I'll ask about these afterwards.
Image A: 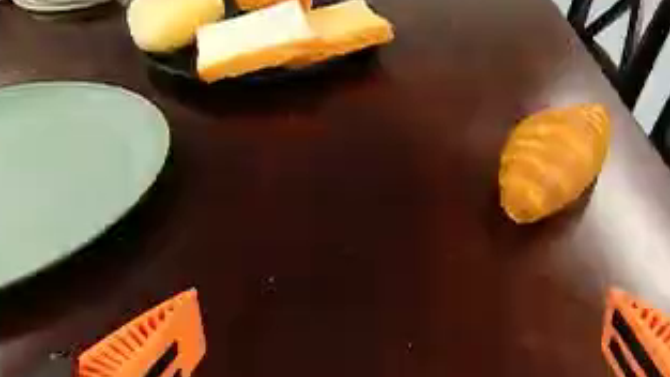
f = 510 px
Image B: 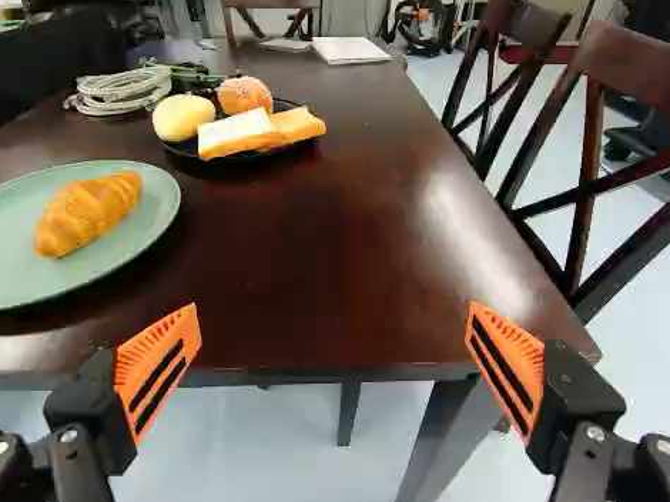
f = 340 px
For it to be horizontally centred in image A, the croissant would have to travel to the left.
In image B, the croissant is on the left.
